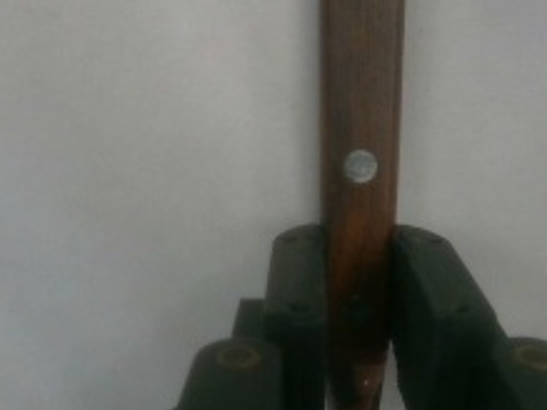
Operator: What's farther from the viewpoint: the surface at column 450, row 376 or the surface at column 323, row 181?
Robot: The surface at column 323, row 181
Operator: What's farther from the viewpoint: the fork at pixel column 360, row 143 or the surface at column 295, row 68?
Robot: The surface at column 295, row 68
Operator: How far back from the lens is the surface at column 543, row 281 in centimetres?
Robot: 10.9cm
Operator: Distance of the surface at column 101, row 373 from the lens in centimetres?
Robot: 11.5cm
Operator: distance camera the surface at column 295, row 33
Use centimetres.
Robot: 10.9cm
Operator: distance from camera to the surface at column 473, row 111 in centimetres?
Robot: 10.8cm
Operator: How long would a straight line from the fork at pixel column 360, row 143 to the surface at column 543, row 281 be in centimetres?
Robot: 5.6cm
